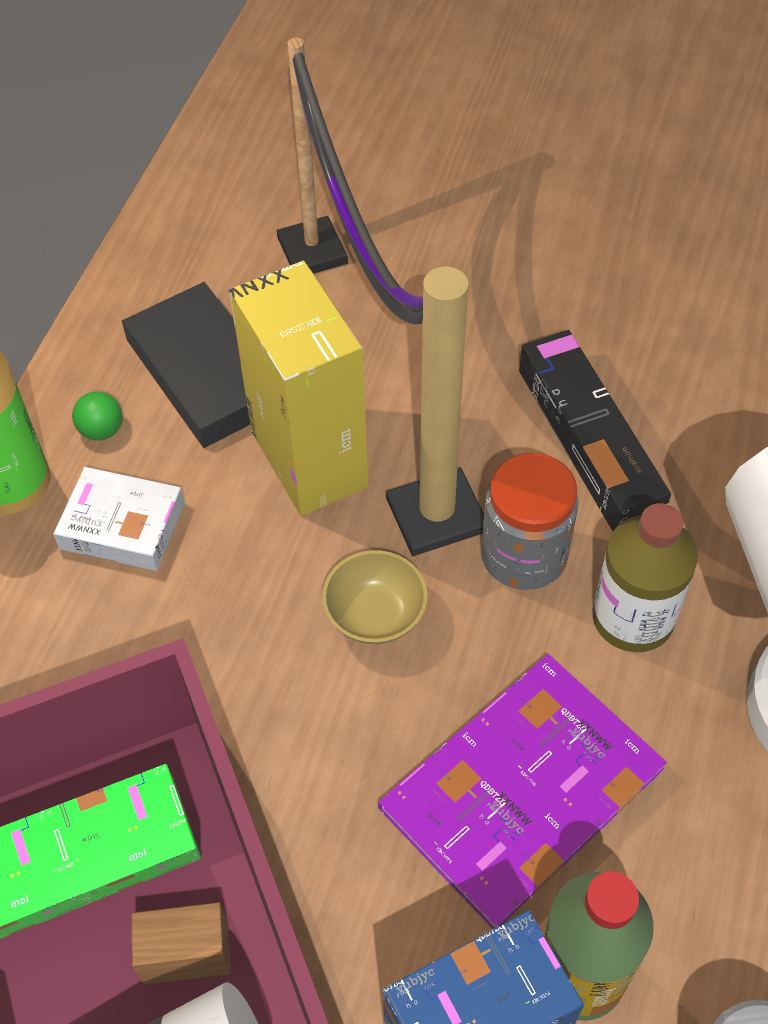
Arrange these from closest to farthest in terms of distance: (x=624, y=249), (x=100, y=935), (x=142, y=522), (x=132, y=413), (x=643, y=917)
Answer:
1. (x=643, y=917)
2. (x=100, y=935)
3. (x=142, y=522)
4. (x=132, y=413)
5. (x=624, y=249)

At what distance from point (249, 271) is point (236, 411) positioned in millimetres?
191

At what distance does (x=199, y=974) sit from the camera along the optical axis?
920mm

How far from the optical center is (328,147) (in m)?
1.093

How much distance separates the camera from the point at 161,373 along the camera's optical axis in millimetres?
1183

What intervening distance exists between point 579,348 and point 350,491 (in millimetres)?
240

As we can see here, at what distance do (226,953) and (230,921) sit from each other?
37 mm

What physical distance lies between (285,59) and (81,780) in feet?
2.725

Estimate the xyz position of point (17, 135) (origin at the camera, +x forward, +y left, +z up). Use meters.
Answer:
(2.748, 0.749, 0.770)

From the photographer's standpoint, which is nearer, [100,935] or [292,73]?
[100,935]

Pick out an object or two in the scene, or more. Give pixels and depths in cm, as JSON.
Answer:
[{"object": "block", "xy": [180, 943], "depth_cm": 89.0}, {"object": "bottle", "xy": [644, 579], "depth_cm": 97.8}]

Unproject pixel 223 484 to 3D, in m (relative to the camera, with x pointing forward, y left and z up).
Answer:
(1.154, 0.138, 0.024)

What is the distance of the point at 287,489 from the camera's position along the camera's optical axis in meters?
1.139

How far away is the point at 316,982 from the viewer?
92.8cm

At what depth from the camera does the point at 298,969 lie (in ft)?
2.677

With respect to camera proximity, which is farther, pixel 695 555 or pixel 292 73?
pixel 292 73

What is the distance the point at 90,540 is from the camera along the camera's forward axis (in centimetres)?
109.5

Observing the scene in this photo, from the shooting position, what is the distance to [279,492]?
1149 mm
